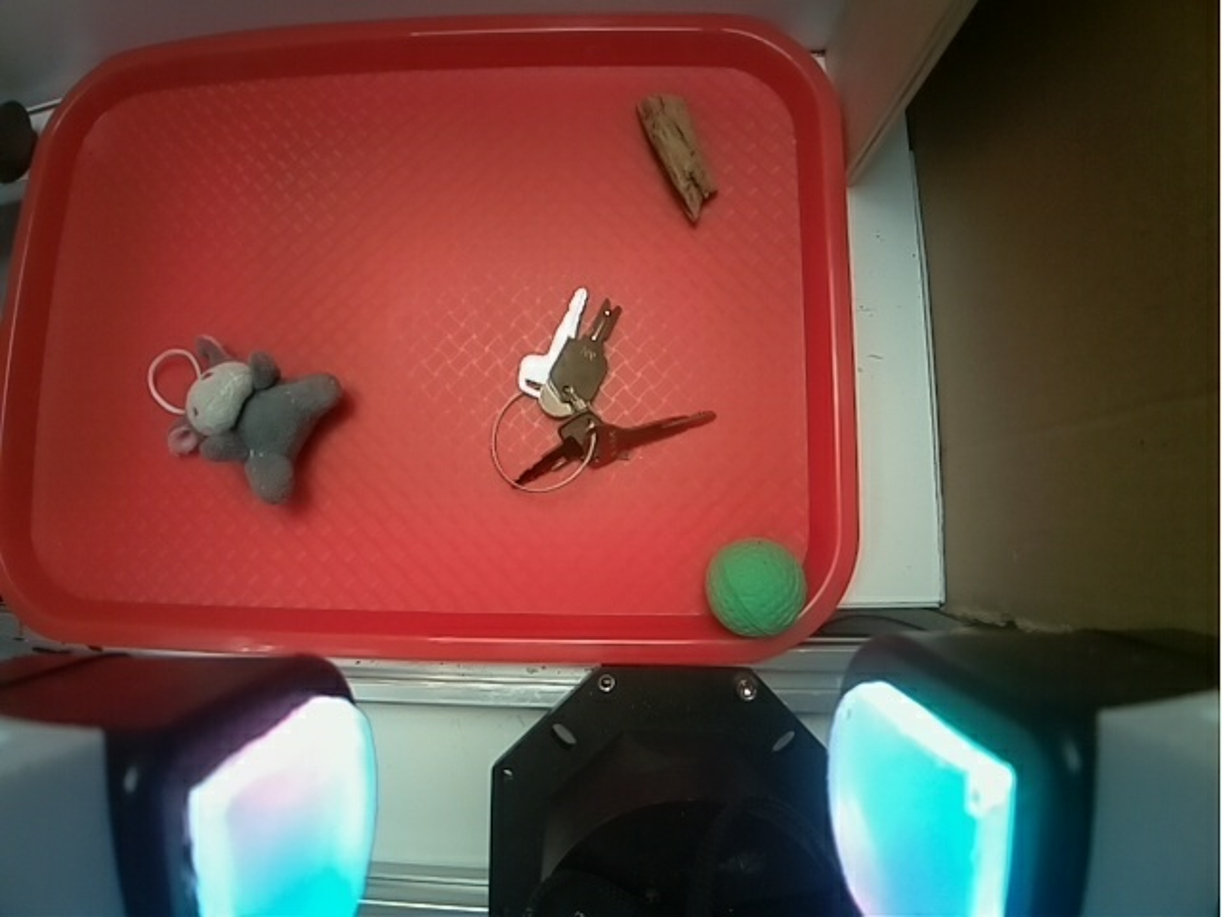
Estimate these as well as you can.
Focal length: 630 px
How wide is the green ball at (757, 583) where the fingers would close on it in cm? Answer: 4
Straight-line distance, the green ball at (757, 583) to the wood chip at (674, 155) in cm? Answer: 21
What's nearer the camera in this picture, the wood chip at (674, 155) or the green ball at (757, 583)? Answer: green ball
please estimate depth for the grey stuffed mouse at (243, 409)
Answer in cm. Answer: 28
